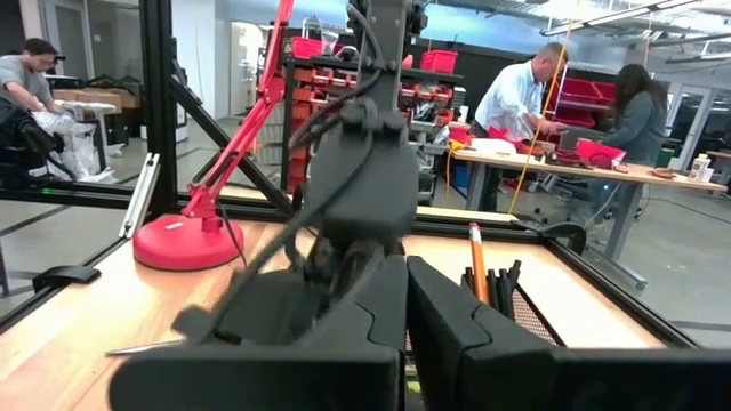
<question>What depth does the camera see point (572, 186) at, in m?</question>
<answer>3.451m</answer>
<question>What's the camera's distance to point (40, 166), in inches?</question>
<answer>24.4in</answer>
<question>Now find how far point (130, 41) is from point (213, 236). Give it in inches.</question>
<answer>196.9in</answer>
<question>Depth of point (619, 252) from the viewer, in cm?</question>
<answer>279.7cm</answer>
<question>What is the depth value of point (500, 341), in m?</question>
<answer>0.059m</answer>
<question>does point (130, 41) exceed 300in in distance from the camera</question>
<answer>no</answer>
